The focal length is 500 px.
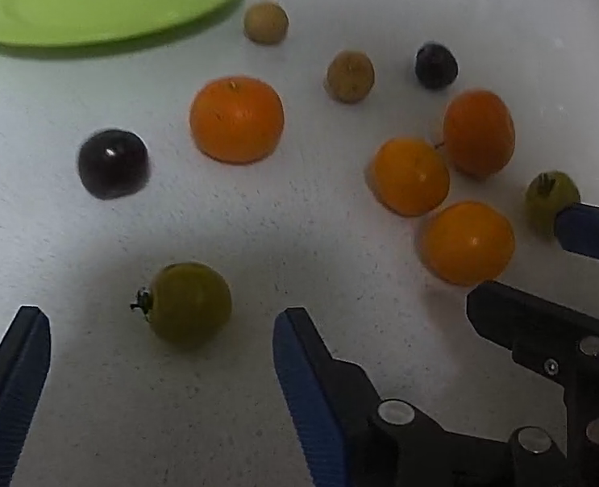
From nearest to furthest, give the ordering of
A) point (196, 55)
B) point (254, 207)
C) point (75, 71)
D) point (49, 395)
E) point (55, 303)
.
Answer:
1. point (49, 395)
2. point (55, 303)
3. point (254, 207)
4. point (75, 71)
5. point (196, 55)

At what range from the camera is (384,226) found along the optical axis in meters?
0.208

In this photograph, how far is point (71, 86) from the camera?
24.0 centimetres

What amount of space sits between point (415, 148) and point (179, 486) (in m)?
0.154

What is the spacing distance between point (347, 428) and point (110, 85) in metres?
0.230

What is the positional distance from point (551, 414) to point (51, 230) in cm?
21.1

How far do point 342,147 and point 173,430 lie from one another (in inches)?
5.94

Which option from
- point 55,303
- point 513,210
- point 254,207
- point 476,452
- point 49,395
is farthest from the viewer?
point 513,210

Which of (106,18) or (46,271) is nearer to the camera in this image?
(46,271)

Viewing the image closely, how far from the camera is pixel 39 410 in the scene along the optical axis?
13.7 centimetres

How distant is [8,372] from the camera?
7.9 cm

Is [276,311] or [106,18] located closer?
[276,311]

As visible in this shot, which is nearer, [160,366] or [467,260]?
[160,366]

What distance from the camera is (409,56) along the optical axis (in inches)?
11.86

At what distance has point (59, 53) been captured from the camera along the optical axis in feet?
0.853

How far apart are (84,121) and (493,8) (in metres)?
0.361

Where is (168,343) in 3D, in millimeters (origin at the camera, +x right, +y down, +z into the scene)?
(-43, 34, 161)

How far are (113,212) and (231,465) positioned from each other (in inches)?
4.41

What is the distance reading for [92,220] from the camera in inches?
7.37

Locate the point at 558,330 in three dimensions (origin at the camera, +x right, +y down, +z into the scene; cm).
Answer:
(7.0, 2.3, 11.7)

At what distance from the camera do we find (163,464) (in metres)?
0.136

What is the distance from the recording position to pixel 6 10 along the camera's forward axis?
0.272 m

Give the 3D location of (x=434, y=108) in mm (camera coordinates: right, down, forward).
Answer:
(80, -73, 269)
